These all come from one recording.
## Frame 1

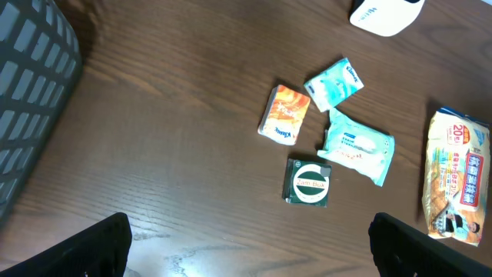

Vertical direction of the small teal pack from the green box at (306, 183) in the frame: up
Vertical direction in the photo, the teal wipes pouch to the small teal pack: up.
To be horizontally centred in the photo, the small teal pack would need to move left.
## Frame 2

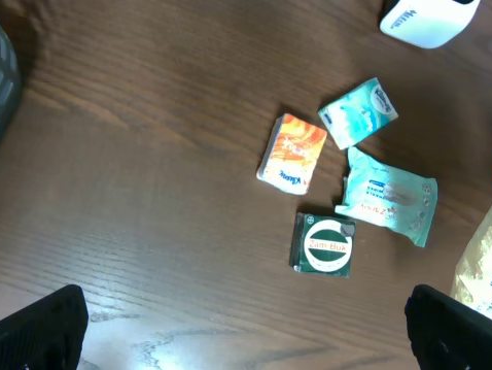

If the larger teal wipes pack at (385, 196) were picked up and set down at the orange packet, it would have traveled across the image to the left.
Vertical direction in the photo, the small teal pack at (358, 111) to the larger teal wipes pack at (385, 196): down.
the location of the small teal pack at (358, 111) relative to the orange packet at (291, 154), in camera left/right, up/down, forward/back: 0.076 m to the right, 0.049 m up and 0.017 m forward
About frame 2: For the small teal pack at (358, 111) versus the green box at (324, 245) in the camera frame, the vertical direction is up.
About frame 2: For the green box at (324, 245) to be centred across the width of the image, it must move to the left.
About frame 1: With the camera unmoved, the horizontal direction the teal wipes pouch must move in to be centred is left.
